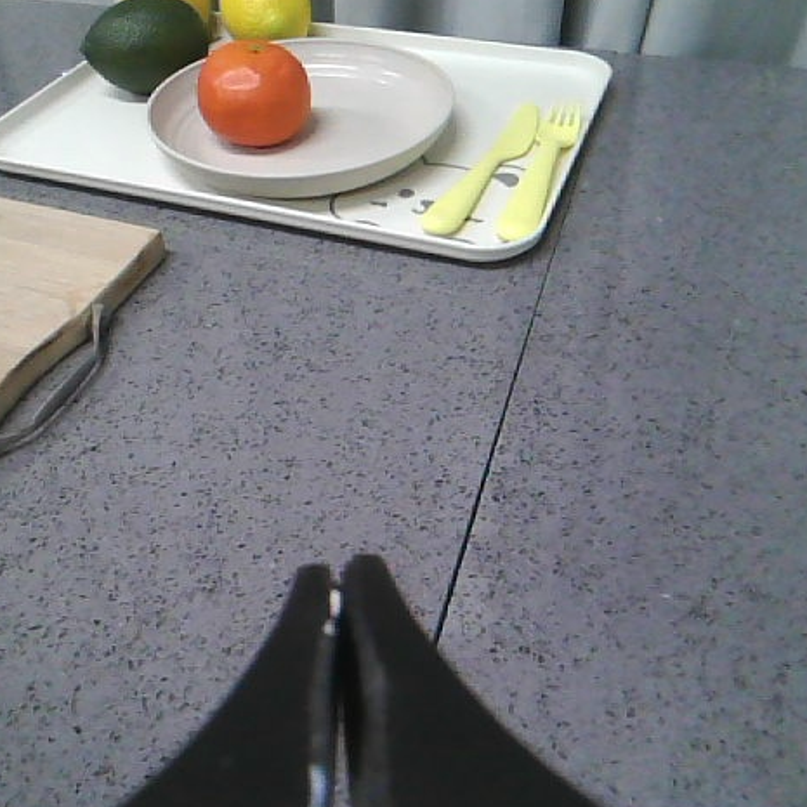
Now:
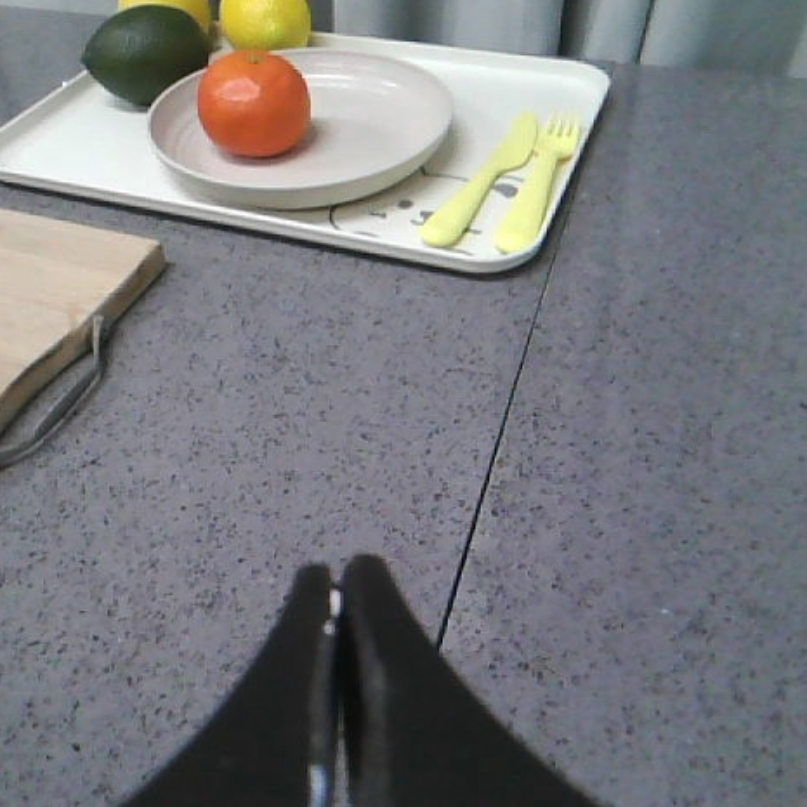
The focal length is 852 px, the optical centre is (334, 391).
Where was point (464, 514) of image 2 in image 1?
[465, 500]
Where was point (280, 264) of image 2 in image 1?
[280, 253]
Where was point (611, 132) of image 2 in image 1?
[612, 122]
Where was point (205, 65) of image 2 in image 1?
[205, 54]
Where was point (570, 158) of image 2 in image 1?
[571, 148]
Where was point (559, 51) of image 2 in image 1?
[560, 41]
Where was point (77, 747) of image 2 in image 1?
[78, 729]
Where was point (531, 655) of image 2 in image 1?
[532, 638]
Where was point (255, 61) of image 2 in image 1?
[256, 51]
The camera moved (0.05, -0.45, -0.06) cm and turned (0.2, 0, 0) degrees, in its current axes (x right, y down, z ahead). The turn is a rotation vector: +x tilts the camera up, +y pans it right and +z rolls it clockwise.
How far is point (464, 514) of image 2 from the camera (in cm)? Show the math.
In image 1: (465, 500)
Lens distortion: small
Corrected for the turn = (465, 500) rotated by (-0.2, 0, 0) degrees = (465, 503)
Shift in y = 503 - 514 = -11 px
Pixels from centre = 503 - 391 = 112 px
Depth = (focal length * move down - pixels from centre * move ahead) / shift = (852 * (-0.45) - 112 * (-0.06)) / (-11) = (-383.4 - (-6.72)) / (-11) = -376.68 / (-11) = 34.2 cm
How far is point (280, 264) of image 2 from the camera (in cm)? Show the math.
In image 1: (280, 253)
Lens distortion: small
Corrected for the turn = (280, 253) rotated by (-0.2, 0, 0) degrees = (280, 256)
Shift in y = 256 - 264 = -8 px, too small to triangulate
Depth ~ 47.9 cm
